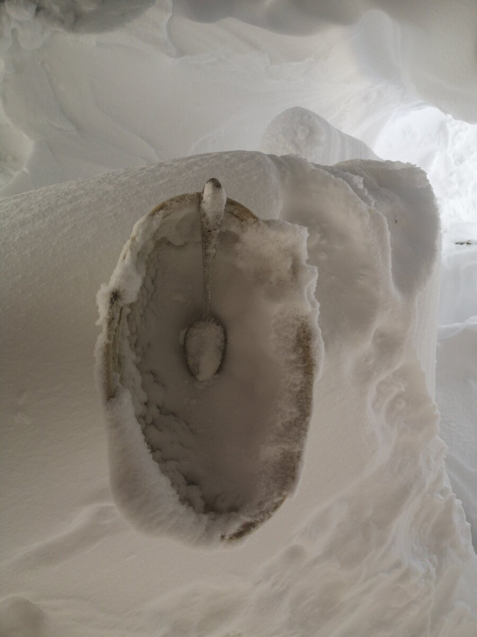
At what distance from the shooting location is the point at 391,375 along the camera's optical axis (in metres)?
0.72

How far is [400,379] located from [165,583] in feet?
1.62

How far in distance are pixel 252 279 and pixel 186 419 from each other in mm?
173

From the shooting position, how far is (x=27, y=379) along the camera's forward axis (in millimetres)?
489

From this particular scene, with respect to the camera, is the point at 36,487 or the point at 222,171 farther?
the point at 222,171

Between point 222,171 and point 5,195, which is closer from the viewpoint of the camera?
point 222,171

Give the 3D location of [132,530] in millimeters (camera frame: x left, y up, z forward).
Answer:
(145, -289, 589)

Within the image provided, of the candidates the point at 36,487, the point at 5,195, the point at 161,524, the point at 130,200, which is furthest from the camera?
the point at 5,195

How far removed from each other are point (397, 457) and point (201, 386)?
0.44m

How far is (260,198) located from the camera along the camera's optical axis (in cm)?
61

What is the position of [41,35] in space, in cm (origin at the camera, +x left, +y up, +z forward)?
(44, 62, 95)

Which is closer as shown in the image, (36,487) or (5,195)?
(36,487)

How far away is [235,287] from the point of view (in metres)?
0.50

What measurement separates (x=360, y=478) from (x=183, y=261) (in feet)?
1.55

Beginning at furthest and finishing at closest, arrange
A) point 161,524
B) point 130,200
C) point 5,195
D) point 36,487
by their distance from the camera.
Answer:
point 5,195 → point 130,200 → point 36,487 → point 161,524

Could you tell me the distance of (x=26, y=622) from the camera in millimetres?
684

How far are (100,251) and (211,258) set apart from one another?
0.18 meters

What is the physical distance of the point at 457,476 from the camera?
44.6 inches

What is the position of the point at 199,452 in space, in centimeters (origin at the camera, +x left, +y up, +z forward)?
(4, -15, 48)

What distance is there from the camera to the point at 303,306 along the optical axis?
44 cm

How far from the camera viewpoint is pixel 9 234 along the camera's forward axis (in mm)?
574

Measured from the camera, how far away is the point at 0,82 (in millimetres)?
1072

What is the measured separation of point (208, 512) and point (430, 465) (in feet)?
1.76
